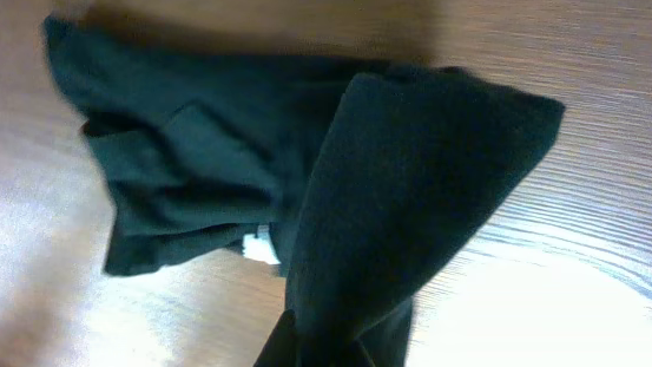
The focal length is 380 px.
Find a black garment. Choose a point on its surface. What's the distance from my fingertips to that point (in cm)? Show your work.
Where the fingertips would meet: pixel (311, 331), depth ≈ 9.5 cm
Black garment: pixel (204, 129), depth ≈ 23.2 cm
Ahead = object depth − fingertip depth = 23.2 − 9.5 = 13.7 cm
Right of the fingertips ≈ -6.5 cm
Down from the fingertips ≈ -7.2 cm
Distance = √(ahead² + right² + down²) = √(13.7² + (-6.5)² + (-7.2)²) = 16.8 cm
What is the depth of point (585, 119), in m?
0.177
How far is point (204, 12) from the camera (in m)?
0.217
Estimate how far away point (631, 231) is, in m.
0.188
